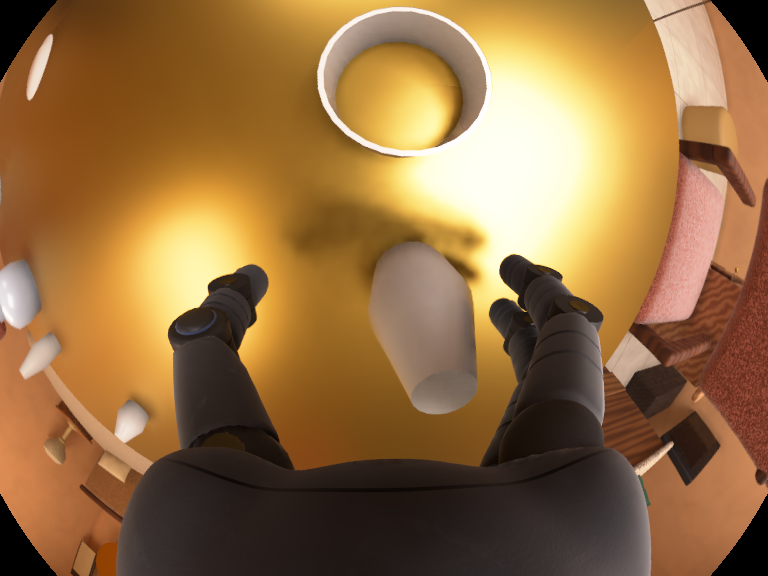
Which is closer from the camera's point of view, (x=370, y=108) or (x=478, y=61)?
(x=478, y=61)

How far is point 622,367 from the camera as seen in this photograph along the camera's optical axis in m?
1.38

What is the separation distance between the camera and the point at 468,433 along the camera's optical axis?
283mm

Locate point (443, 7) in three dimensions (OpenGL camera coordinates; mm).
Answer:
(40, 190, -100)

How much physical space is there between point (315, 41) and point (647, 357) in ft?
8.94

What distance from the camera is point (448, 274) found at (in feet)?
0.42

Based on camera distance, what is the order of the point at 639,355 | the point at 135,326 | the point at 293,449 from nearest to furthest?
the point at 135,326 → the point at 293,449 → the point at 639,355

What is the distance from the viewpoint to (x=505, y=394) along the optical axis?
25.1 centimetres

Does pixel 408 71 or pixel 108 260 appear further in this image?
pixel 108 260

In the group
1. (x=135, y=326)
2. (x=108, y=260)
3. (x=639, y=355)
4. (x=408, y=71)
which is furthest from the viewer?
(x=639, y=355)

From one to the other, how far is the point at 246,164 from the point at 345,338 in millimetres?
154

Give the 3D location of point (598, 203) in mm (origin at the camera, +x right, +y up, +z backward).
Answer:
(180, 71, -161)

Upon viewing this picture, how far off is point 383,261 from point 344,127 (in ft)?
0.28

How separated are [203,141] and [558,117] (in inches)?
10.22

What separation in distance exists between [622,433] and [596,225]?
1447 millimetres

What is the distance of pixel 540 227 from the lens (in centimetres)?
17.2

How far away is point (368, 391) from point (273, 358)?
0.10 m

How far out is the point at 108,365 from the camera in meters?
0.25

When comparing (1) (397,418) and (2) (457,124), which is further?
(1) (397,418)

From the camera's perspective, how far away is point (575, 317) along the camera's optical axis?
7.3 centimetres

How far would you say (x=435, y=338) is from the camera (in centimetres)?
9.7

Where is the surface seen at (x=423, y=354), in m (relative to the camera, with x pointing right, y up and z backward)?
(0.015, -0.024, -0.094)

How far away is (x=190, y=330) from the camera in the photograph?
7.6 cm
